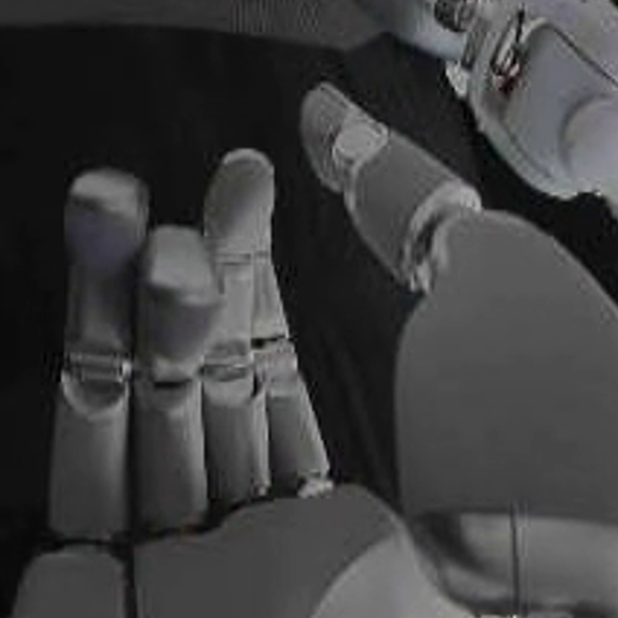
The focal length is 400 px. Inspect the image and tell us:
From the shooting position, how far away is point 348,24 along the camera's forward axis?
601 millimetres

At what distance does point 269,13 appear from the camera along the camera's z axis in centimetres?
46.3

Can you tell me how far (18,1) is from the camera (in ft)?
0.74

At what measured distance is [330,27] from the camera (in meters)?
0.58
